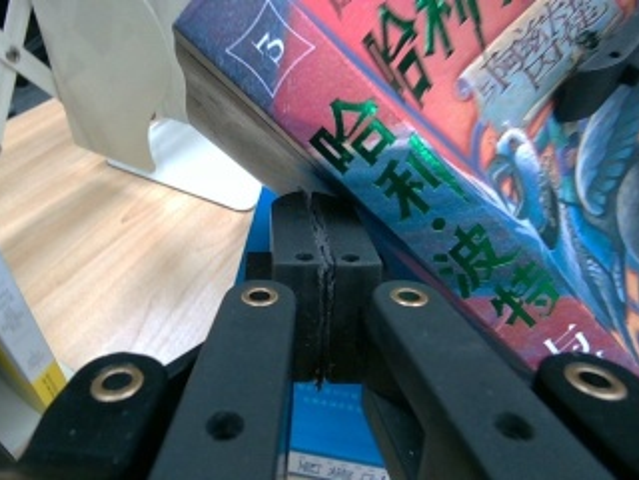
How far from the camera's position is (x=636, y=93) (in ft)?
0.582

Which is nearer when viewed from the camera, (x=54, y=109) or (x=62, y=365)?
(x=62, y=365)

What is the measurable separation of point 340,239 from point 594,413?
2.06 inches

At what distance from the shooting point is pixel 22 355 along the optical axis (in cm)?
15.8

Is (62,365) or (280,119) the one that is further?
(62,365)

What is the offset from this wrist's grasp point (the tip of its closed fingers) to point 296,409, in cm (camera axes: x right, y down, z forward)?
(-1.0, 7.2, 7.7)

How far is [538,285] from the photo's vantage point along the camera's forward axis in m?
0.105

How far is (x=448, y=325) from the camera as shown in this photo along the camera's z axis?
2.78 inches

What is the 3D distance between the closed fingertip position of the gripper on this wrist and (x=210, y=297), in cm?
16.7

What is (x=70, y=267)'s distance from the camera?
0.263 metres

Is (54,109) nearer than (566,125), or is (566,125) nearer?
(566,125)

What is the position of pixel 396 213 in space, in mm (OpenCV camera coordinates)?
(17, -6, 102)

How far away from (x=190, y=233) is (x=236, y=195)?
2.00 inches

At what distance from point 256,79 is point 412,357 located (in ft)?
0.217

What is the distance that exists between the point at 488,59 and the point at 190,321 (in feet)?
0.649

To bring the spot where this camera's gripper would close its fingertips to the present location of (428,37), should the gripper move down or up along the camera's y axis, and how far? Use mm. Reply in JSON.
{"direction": "up", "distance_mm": 58}

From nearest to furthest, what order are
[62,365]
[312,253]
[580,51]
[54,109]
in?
[312,253] < [580,51] < [62,365] < [54,109]

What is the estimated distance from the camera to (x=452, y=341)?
67 mm

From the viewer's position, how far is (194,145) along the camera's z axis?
1.214 ft

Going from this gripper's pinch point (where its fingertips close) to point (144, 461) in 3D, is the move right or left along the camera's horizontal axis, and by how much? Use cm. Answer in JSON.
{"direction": "left", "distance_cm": 2.1}

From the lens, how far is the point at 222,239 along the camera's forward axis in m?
0.298

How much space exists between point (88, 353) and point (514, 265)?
21.5 centimetres

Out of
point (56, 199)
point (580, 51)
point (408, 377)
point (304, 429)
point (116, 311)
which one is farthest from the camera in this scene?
point (56, 199)

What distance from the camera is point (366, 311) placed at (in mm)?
81

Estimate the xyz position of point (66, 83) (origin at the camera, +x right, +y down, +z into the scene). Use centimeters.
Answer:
(-17.1, -10.6, 27.7)

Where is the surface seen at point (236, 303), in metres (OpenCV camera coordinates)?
(-0.014, 0.011, 0.072)
